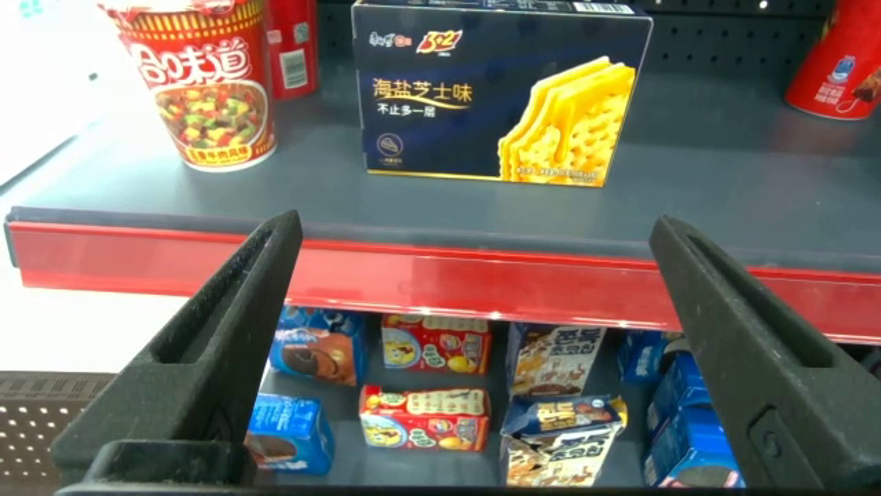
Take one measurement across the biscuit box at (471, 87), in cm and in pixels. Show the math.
Actual span: about 15.0 cm
Endpoints: (358, 81), (629, 96)
Span in pixels = sqrt((629 - 358)^2 + (96 - 81)^2) = 271 px
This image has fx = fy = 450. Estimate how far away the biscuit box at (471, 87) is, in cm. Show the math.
Depth = focal length * actual span / span in pixels = 450 * 15.0 / 271 = 24.9 cm
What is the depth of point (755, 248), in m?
0.236
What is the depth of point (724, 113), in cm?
37.4
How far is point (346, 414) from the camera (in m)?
0.572
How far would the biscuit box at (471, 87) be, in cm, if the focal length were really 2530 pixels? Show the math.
Depth = focal length * actual span / span in pixels = 2530 * 15.0 / 271 = 140.0 cm
